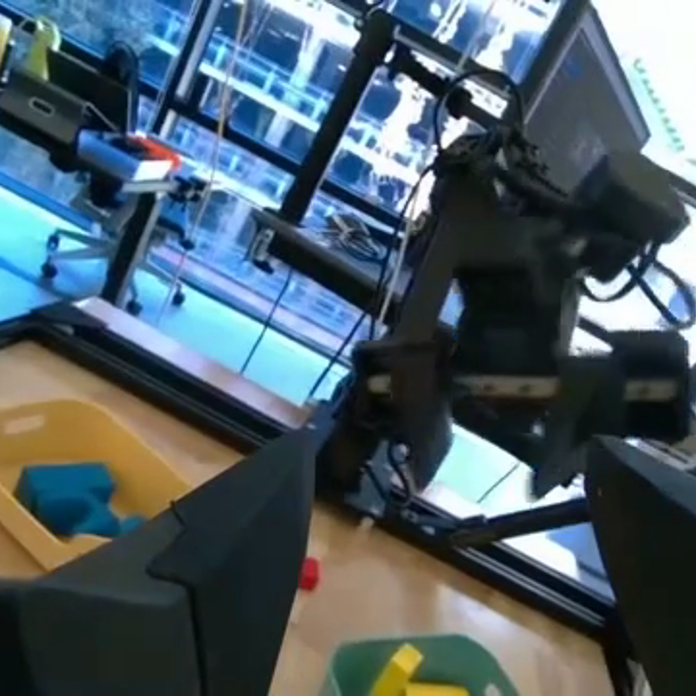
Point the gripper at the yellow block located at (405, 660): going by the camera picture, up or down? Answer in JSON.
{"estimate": "down"}
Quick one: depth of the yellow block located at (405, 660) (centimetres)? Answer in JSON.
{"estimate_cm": 40.8}
